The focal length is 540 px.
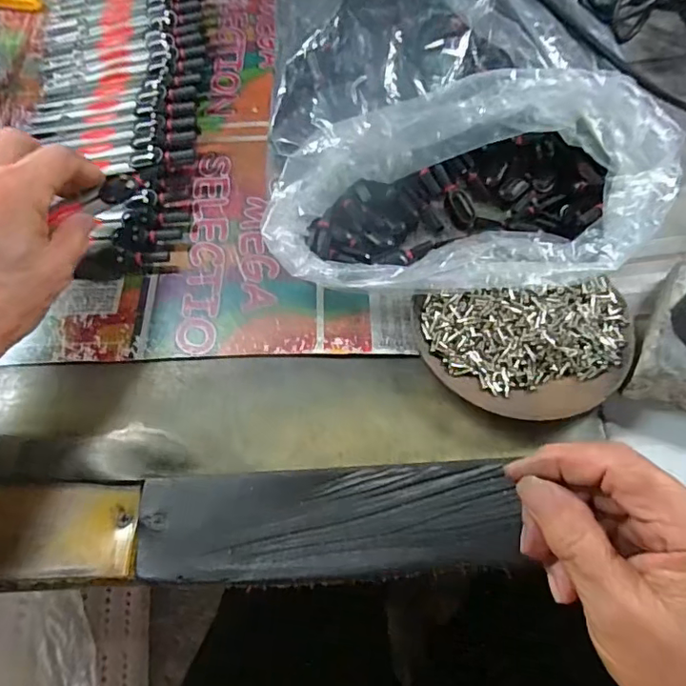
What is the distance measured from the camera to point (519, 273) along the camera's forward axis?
0.302 metres

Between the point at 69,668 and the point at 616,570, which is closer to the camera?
the point at 616,570

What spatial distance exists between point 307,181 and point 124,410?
0.163 m

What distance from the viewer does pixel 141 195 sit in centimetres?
34.5

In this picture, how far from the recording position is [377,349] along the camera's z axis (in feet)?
1.003

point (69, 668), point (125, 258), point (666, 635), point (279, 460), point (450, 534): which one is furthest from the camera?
point (69, 668)

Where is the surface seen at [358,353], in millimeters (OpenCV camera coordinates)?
(8, 7, 305)

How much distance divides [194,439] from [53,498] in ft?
0.250

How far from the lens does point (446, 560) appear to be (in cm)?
25.1

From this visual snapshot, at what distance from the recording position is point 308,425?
28.7 cm

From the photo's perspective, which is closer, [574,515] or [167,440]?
[574,515]

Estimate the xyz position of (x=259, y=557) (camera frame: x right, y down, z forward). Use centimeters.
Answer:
(-3.9, 10.1, 24.7)

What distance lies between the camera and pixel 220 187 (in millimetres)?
370

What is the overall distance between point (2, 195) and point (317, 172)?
0.156 meters

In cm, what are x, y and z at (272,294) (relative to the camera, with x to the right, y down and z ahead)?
(-4.3, -2.9, 32.7)

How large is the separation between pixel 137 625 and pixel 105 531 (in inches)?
26.19

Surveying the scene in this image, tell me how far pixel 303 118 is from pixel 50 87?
219mm

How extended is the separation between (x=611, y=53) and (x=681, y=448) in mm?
258

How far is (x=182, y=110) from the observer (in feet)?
1.227

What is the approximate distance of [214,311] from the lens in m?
0.321

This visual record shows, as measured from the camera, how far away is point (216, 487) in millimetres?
260

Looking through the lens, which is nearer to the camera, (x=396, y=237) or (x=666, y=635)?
(x=666, y=635)

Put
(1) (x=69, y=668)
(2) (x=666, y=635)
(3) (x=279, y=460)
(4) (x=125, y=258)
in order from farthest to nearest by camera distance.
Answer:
(1) (x=69, y=668) → (4) (x=125, y=258) → (3) (x=279, y=460) → (2) (x=666, y=635)
